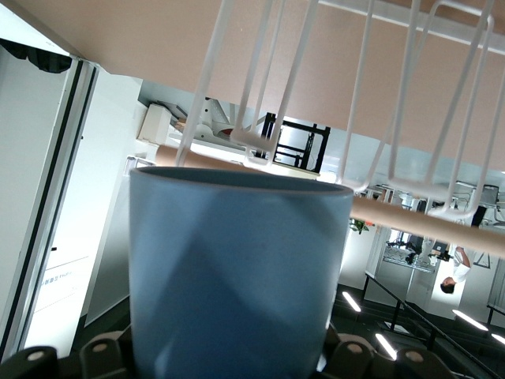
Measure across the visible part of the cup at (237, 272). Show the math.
Actual size ≈ 7.0 cm
Endpoints: (129, 272), (338, 272)
Size in pixels = 338 − 129 = 209 px
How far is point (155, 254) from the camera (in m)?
0.090
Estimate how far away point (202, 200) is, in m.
0.080
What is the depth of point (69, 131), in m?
0.671
